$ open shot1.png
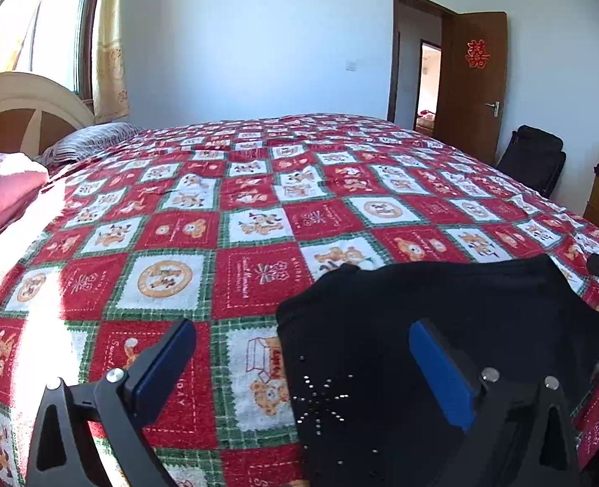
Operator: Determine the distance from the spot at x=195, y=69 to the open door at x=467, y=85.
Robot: about 8.6 feet
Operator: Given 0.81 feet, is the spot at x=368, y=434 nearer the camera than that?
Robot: yes
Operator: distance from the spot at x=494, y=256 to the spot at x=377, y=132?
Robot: about 2.7 feet
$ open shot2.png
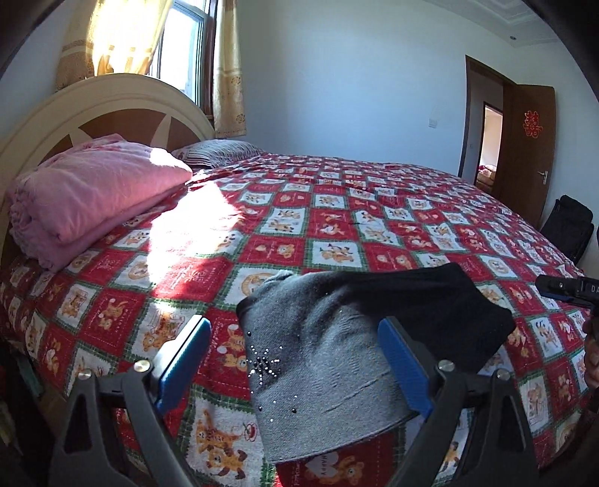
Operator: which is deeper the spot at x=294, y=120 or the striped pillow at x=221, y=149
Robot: the spot at x=294, y=120
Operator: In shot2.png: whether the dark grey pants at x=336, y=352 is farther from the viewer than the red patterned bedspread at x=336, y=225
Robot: no
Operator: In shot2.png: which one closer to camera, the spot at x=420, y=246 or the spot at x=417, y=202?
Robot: the spot at x=420, y=246
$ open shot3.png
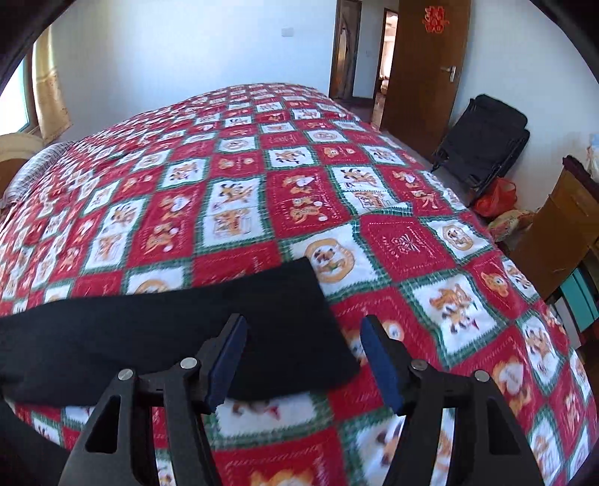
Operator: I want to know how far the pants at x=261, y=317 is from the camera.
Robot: about 0.6 feet
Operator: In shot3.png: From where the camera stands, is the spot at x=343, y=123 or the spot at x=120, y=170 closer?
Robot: the spot at x=120, y=170
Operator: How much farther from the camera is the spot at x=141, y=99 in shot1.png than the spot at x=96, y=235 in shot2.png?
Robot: 4.4 feet
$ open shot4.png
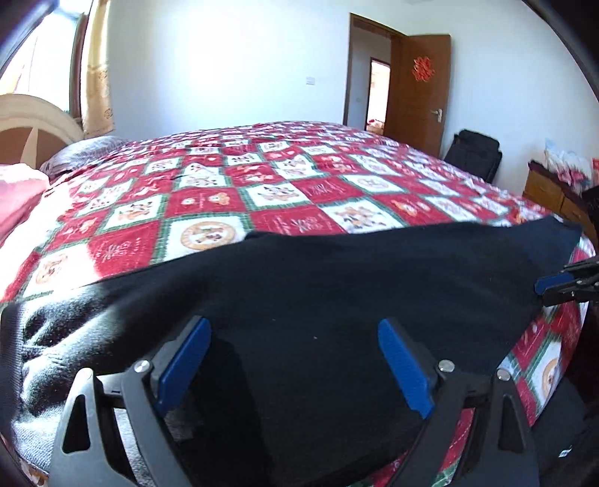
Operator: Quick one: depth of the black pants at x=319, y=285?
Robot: about 0.5 feet
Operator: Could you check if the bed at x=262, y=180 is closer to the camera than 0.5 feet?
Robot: no
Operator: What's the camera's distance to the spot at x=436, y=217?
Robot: about 0.9 feet
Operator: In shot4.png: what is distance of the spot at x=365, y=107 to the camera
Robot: about 12.1 feet
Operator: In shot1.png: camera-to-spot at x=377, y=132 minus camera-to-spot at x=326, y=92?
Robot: about -3.7 feet
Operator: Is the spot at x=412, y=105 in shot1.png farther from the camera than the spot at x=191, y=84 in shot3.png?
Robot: yes
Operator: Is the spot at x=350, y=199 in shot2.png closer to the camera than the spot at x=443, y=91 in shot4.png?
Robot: yes
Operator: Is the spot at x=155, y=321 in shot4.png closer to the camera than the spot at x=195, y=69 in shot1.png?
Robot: yes
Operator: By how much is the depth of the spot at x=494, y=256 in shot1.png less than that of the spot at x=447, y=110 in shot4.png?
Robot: 4.8 feet
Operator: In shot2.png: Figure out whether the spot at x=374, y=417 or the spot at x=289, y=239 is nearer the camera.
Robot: the spot at x=374, y=417
